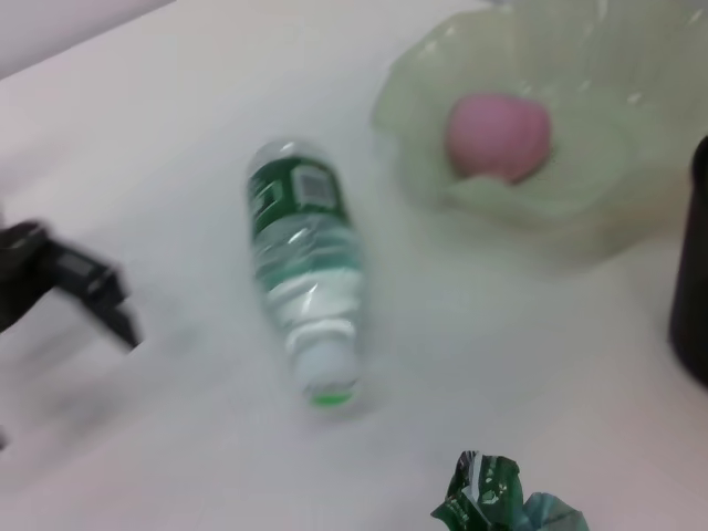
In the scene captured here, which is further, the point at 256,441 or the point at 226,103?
the point at 226,103

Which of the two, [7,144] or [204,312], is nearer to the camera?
[204,312]

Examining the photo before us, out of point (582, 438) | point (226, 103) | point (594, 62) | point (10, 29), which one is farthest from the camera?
point (10, 29)

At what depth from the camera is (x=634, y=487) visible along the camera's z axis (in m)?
0.279

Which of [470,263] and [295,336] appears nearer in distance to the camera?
[295,336]

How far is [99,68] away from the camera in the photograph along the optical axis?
0.674 metres

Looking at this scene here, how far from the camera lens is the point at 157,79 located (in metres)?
0.632

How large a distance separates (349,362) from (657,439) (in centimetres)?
13.7

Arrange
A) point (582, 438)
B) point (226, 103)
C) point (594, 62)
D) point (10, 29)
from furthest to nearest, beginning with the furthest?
1. point (10, 29)
2. point (226, 103)
3. point (594, 62)
4. point (582, 438)

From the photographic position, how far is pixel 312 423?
1.097ft

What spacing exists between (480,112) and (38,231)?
0.247 meters

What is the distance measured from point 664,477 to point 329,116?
353mm

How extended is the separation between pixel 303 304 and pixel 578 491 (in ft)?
0.481

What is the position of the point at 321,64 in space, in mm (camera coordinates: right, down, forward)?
(-35, -176, 585)

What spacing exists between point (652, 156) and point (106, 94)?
48.0 centimetres

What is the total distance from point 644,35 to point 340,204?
0.765 ft

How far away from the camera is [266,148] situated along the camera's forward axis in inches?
16.08

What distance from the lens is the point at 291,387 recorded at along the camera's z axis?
0.352m

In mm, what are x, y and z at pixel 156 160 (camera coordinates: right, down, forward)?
(-162, -84, 533)

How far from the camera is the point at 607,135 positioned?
42.9 centimetres

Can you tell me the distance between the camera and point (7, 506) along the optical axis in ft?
1.118

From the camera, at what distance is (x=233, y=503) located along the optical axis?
314mm

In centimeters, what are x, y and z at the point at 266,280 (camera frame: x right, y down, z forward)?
(-4.9, 0.7, 34.6)
